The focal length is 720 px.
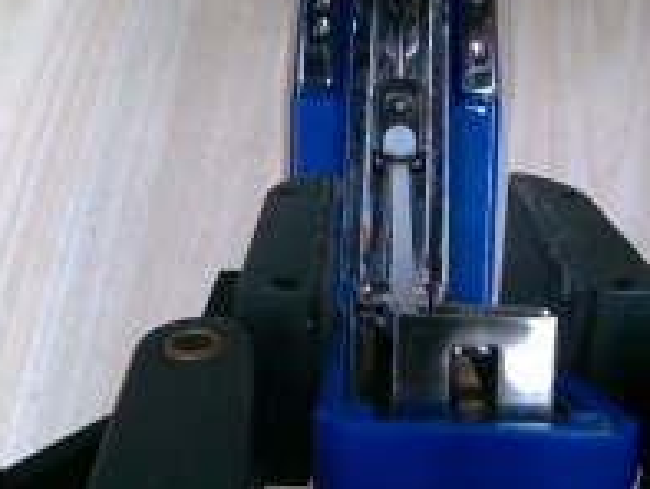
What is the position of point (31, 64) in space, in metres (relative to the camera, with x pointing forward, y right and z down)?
(0.215, -0.086, -0.053)

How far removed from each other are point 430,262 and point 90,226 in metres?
0.095

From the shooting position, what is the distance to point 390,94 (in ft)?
0.583

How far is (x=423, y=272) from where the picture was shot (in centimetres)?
16.2

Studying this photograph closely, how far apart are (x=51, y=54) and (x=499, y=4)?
0.442ft

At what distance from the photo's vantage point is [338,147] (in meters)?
0.188

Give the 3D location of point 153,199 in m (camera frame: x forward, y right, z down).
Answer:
(0.200, -0.047, -0.012)

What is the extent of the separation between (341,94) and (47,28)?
3.73 inches

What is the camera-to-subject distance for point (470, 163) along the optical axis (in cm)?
18.7

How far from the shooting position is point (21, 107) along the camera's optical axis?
211 millimetres

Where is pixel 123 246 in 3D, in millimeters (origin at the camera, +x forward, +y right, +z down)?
(196, -54, 0)

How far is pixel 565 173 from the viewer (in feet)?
0.642

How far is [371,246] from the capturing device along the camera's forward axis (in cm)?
16.3

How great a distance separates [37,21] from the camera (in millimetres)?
220

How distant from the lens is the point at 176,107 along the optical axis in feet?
0.684

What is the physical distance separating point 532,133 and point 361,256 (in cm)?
7.2
